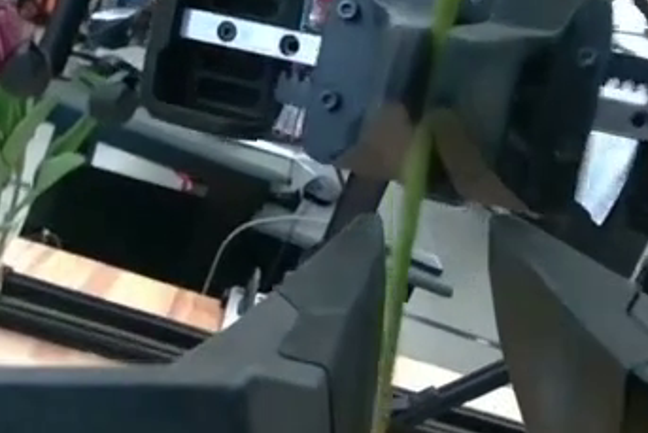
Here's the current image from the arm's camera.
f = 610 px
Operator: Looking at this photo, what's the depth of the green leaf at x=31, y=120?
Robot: About 0.459 m.
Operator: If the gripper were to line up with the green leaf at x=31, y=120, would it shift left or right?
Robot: Left.
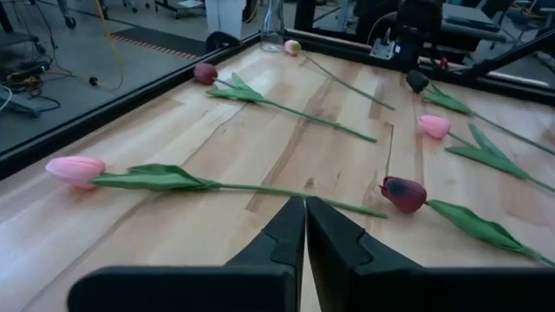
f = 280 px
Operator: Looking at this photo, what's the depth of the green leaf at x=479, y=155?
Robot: About 0.394 m.
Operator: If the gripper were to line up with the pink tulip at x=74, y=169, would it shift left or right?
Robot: Left.
